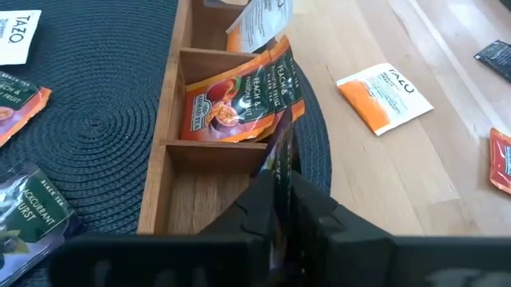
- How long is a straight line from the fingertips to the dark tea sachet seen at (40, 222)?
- Around 154 millimetres, I'd say.
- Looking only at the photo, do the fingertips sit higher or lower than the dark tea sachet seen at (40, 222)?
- The fingertips are higher in the photo.
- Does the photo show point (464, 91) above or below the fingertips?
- Point (464, 91) appears above the fingertips in the photo.
